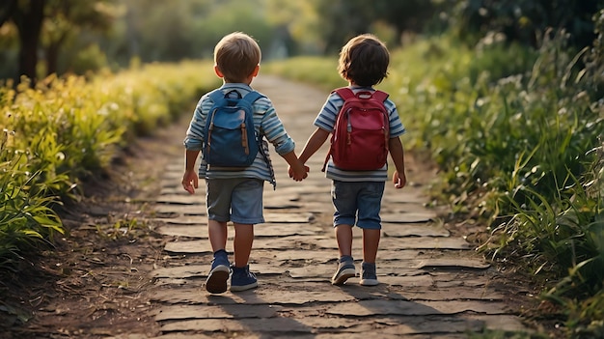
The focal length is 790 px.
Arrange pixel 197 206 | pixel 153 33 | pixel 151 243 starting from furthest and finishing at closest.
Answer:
pixel 153 33 → pixel 197 206 → pixel 151 243

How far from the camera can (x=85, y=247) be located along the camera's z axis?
5.04 meters

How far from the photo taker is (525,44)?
11.2 metres

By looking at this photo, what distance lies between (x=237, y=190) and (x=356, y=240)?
1411 mm

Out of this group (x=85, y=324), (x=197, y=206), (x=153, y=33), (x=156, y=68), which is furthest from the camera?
(x=153, y=33)

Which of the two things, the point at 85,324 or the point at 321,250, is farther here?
the point at 321,250

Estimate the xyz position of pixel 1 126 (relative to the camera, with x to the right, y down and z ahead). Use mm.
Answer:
(-2218, -320, 5828)

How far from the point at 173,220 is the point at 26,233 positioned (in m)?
1.58

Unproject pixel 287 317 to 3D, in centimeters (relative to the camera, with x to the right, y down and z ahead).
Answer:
(-7, 71, 378)

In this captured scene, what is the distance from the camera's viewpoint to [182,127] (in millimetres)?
12617

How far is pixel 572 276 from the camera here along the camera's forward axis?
393 centimetres

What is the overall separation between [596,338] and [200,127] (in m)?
2.17

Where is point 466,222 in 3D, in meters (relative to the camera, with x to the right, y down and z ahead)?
(1.22, 0.39, 5.84)

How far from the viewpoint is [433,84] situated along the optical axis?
11.3 meters

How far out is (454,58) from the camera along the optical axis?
1308cm

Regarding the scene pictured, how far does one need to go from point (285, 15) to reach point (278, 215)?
138 feet

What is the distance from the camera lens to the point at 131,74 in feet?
53.6

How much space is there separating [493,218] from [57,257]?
2.87m

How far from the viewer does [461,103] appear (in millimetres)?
9094

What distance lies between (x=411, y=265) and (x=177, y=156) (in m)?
5.07

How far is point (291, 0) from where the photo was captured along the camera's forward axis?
140 ft

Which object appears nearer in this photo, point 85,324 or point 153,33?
point 85,324

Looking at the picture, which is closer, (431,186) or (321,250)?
(321,250)
